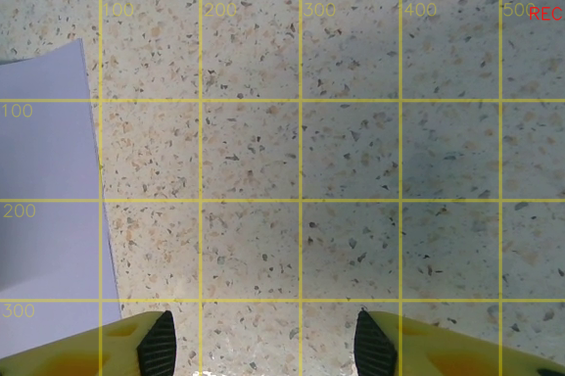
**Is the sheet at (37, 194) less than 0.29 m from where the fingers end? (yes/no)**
yes

